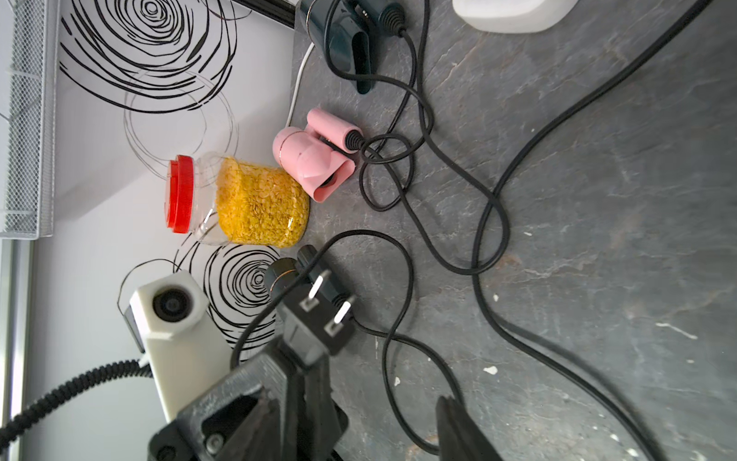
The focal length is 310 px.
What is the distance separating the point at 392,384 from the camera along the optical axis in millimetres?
336

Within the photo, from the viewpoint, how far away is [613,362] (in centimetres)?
18.6

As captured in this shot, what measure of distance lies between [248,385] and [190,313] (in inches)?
3.30

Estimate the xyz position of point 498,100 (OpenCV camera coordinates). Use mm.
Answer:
(106, -99, 258)

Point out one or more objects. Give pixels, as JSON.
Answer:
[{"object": "plug", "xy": [315, 317]}]

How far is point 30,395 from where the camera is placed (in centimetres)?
45.9

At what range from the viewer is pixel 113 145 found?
0.521 meters

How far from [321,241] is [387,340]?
0.200 m

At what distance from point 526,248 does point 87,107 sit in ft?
2.211

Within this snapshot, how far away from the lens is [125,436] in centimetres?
53.9

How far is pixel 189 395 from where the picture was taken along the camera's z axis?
172 mm

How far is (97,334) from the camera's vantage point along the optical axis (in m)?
0.511

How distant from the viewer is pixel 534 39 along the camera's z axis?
0.781 feet

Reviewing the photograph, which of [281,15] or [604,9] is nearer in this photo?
[604,9]

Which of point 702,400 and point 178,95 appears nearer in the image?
point 702,400

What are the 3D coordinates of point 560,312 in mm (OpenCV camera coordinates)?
(129, 52, 211)

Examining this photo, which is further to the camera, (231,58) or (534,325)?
(231,58)

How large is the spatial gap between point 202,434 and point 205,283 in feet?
1.759
